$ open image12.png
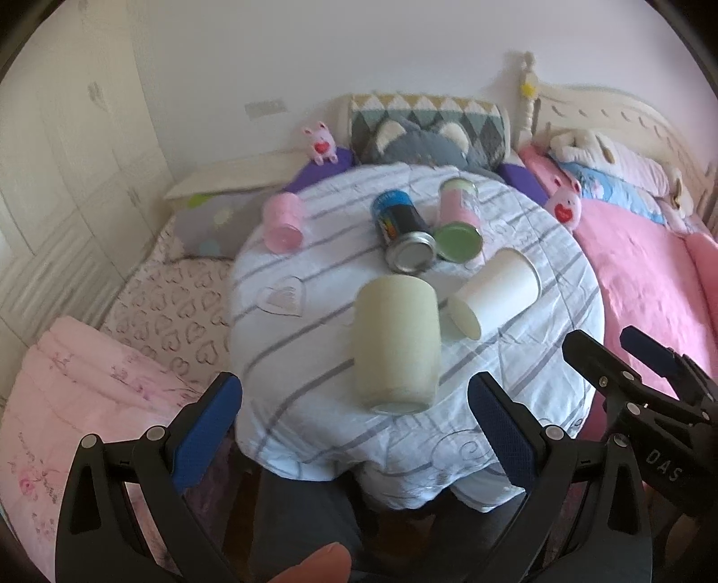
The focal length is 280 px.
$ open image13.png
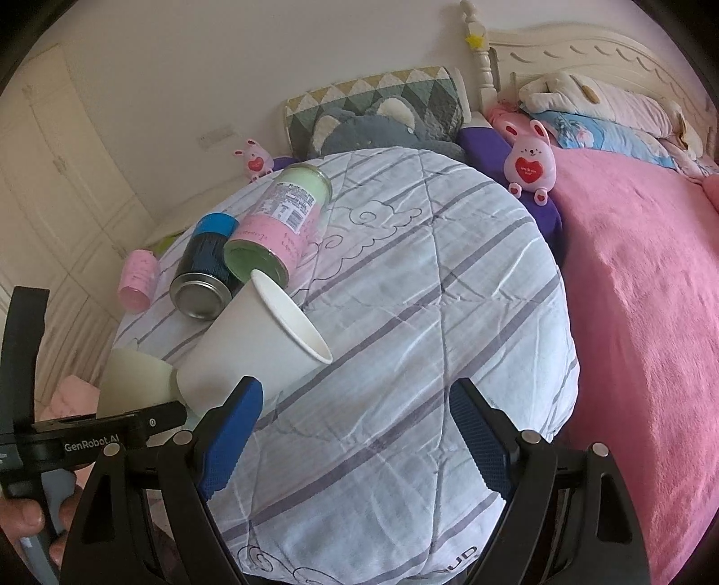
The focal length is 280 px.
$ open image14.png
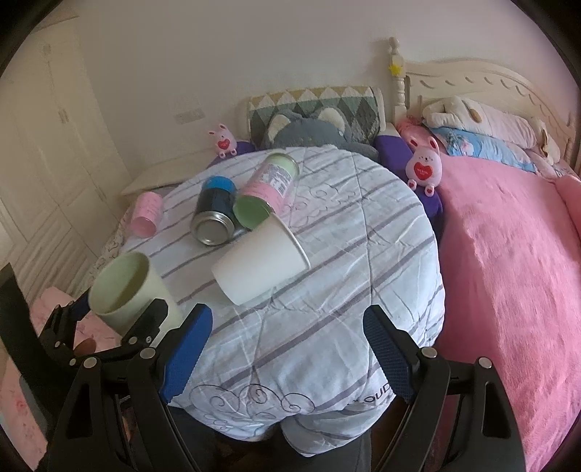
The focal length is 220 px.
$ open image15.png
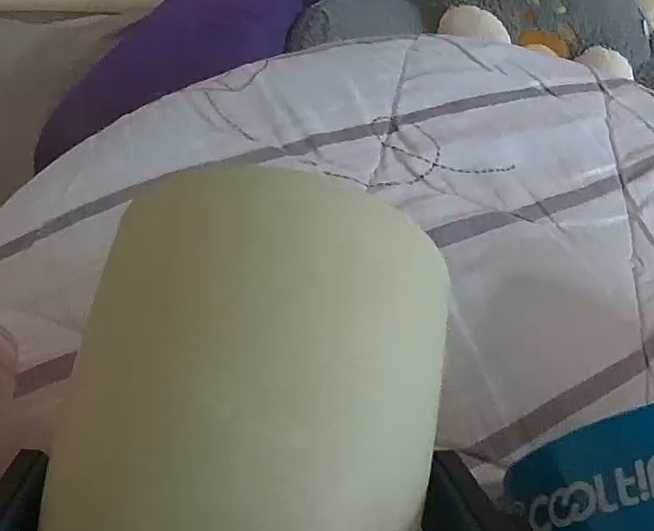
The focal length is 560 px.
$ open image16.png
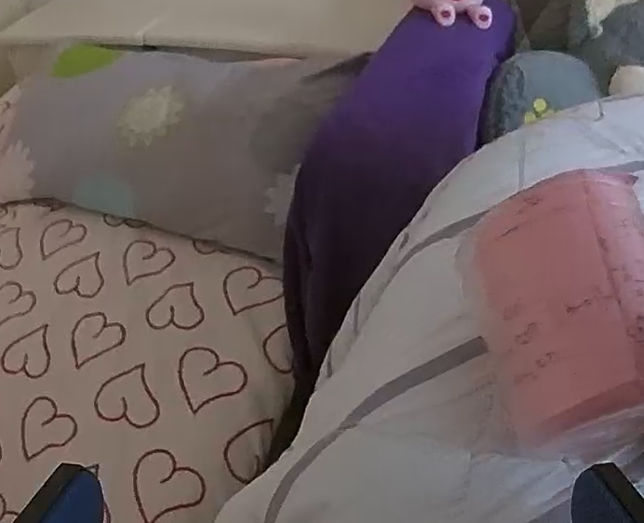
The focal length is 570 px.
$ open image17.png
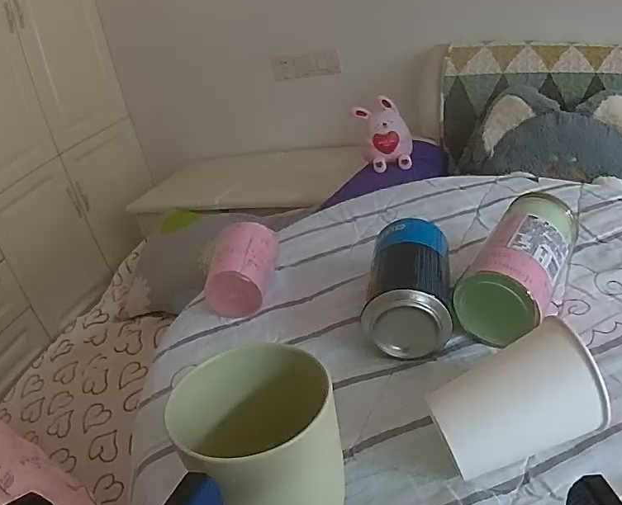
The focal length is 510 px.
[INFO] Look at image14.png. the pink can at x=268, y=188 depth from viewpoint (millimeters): 303
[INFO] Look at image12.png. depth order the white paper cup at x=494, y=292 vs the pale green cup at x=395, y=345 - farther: white paper cup
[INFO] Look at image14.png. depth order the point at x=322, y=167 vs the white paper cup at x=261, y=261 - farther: point at x=322, y=167
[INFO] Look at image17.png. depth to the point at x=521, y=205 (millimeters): 401
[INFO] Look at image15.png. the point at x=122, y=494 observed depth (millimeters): 75
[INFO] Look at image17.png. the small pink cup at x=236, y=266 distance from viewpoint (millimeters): 456
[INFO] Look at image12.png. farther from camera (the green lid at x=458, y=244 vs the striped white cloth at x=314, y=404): green lid
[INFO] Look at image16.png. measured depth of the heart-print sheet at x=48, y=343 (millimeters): 751
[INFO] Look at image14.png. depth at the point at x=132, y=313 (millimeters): 147
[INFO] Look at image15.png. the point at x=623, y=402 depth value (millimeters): 163
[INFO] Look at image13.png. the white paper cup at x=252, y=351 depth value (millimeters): 142
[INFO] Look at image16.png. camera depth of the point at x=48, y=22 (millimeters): 1203
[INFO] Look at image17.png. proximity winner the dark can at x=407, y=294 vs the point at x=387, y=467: point at x=387, y=467
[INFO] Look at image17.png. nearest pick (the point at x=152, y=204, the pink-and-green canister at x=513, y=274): pink-and-green canister at x=513, y=274
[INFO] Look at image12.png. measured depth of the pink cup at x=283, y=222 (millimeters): 359
